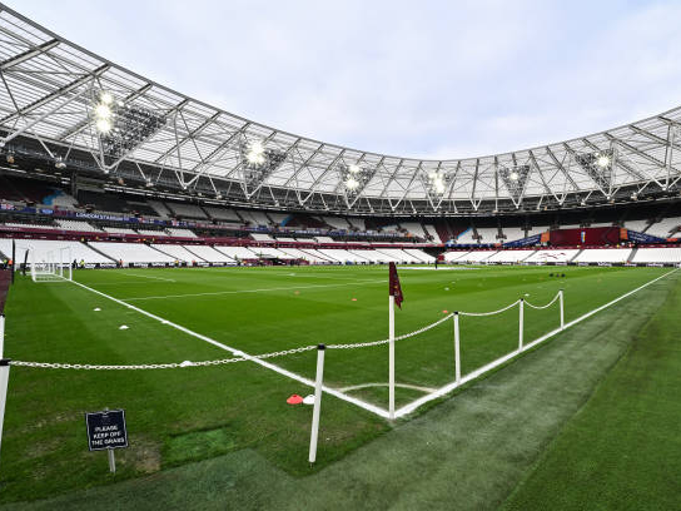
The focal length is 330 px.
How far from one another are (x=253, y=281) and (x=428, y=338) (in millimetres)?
18279

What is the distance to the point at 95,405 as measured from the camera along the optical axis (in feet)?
14.8

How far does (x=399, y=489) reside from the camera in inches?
111

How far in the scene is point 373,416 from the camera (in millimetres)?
4140

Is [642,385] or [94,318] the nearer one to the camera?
[642,385]

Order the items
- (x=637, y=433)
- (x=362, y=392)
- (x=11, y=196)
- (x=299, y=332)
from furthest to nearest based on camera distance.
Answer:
(x=11, y=196)
(x=299, y=332)
(x=362, y=392)
(x=637, y=433)

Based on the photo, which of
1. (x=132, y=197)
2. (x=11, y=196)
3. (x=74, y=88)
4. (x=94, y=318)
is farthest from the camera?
(x=132, y=197)

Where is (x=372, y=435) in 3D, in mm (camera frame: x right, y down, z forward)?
(360, 2031, 3694)

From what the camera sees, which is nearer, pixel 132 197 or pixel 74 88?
pixel 74 88

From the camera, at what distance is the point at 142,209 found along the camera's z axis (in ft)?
200

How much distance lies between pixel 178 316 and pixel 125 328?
73.3 inches

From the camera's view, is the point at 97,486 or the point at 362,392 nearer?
the point at 97,486

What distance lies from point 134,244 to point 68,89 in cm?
2617

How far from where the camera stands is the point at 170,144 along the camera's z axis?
4630 cm

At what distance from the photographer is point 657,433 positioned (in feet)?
11.9

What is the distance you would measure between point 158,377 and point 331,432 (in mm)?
3479

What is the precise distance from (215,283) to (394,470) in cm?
2093

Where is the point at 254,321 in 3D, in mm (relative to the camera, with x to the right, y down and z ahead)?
(-2610, 1993, 9904)

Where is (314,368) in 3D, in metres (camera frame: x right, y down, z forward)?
(-0.47, 2.05, 5.92)

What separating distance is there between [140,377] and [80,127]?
4530cm

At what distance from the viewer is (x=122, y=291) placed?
17515 millimetres

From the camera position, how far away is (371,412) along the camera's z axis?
13.9 feet

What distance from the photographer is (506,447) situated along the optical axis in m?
3.44
